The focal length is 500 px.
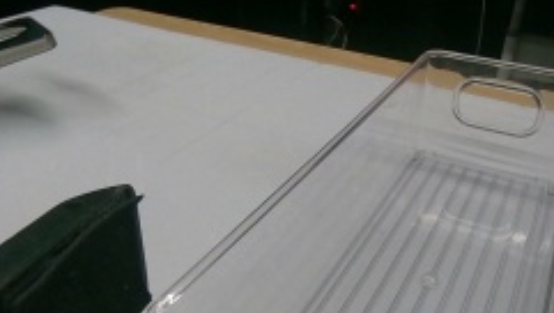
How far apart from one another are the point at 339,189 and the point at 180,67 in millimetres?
313

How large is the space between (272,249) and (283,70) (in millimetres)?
328

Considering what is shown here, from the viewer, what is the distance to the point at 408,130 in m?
0.31

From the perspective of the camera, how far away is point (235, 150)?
36.2 centimetres

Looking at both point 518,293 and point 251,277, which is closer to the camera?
point 251,277

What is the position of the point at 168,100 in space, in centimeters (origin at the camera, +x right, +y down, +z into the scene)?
(-8.9, -4.7, 44.0)

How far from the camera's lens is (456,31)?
173.9 centimetres

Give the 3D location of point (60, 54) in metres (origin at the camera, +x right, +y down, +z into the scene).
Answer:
(-0.215, -0.102, 0.546)

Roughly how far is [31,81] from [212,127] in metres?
0.20

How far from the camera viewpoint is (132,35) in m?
0.59

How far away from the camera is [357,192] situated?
0.25 metres

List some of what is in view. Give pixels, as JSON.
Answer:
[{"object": "empty clear plastic bin", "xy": [401, 258]}]

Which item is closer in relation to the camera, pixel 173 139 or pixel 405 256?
pixel 405 256

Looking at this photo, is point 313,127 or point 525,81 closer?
point 525,81

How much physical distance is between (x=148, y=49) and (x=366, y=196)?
0.36m

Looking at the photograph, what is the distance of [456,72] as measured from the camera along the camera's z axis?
0.31 metres

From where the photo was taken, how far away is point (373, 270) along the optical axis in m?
0.25

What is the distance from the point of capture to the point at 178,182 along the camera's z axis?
327 mm
